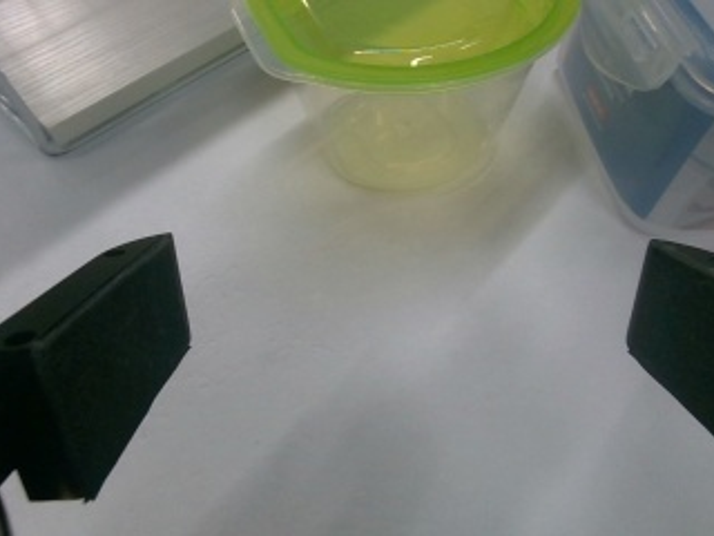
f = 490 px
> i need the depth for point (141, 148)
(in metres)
~0.210 m
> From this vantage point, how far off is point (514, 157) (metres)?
~0.196 m
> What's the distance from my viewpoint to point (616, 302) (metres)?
~0.156 m
